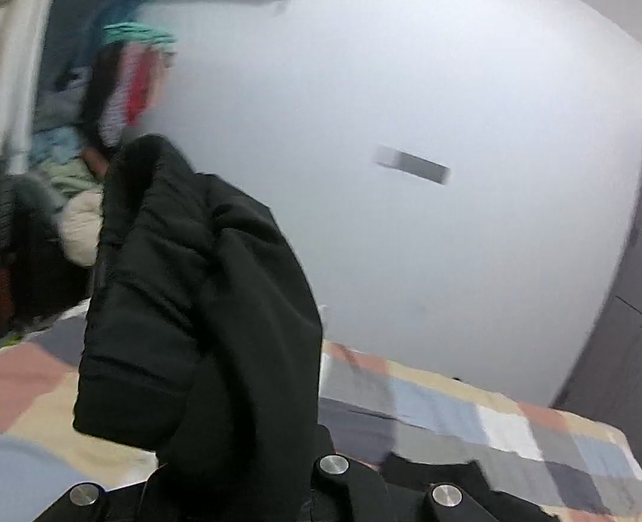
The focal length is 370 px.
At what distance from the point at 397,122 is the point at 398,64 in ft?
0.973

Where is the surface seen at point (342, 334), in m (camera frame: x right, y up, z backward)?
(0.117, -0.386, -1.940)

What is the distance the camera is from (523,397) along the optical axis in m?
1.915

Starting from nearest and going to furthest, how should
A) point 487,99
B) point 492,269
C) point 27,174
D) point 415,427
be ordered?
point 415,427
point 27,174
point 487,99
point 492,269

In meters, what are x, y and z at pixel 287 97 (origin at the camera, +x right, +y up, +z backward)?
(-0.137, 0.797, -1.668)

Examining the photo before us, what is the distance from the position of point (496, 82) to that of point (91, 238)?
205.5 centimetres

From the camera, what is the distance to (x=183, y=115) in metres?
1.711

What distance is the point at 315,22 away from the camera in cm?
156.3

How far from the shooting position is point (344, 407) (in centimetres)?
72.8

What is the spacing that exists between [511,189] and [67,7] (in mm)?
1996

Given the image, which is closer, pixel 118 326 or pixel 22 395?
pixel 118 326

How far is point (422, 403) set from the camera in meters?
0.819

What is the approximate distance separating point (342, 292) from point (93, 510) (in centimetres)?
184.3

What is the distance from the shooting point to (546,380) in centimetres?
187.2

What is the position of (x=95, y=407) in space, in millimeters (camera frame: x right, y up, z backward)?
(-45, -29, -60)

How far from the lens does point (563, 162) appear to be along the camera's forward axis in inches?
62.76

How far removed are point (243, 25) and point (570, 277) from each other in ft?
7.119

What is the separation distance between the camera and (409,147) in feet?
5.516

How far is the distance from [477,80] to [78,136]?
1.940m

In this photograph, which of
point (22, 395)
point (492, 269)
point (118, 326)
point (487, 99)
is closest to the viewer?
point (118, 326)

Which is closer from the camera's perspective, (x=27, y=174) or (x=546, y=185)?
(x=27, y=174)

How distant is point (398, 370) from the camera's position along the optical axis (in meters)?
0.937

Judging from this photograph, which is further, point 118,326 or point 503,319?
point 503,319
